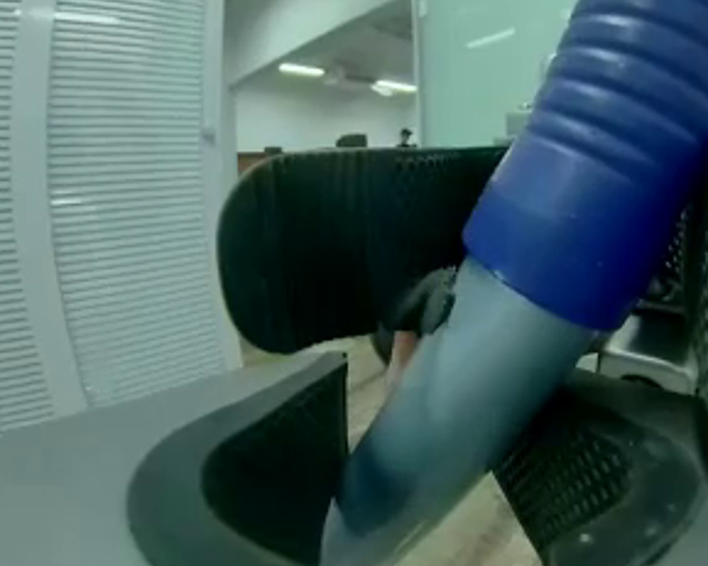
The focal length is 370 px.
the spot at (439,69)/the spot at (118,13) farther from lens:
spot at (439,69)
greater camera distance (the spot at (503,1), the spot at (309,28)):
spot at (309,28)
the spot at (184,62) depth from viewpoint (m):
0.89
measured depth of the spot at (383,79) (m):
4.53
